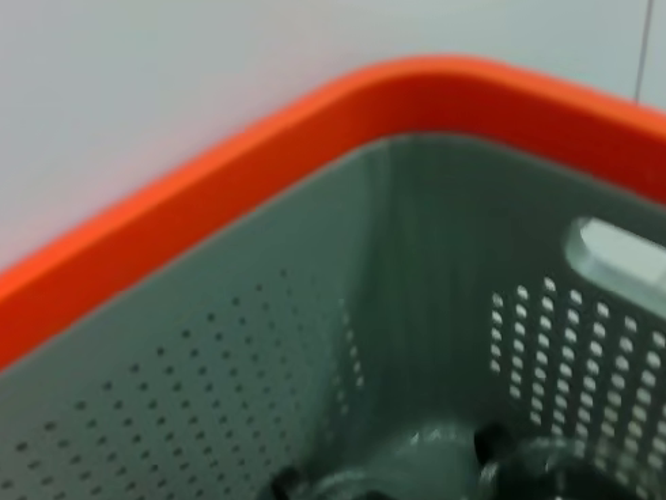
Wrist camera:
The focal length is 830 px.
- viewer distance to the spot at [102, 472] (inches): 11.1
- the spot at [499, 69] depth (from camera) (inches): 10.7
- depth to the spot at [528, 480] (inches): 13.4
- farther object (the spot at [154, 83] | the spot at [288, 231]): spot at [288, 231]
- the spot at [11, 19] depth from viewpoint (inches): 8.1
